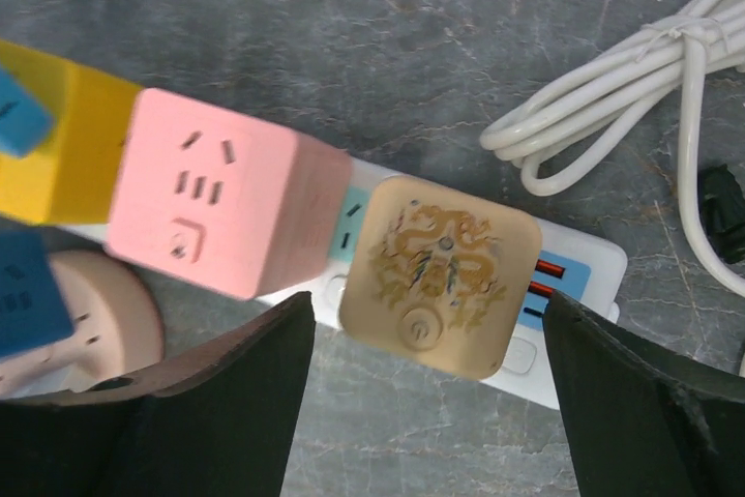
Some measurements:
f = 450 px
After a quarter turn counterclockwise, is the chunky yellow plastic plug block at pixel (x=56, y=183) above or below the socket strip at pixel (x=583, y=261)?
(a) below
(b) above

a

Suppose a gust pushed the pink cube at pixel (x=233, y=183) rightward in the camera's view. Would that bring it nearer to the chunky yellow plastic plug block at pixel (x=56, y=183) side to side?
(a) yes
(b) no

b

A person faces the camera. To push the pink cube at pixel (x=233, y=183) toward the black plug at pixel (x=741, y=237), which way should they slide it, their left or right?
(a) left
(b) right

a

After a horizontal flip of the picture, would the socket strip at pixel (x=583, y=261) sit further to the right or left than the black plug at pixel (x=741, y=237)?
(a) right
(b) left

a

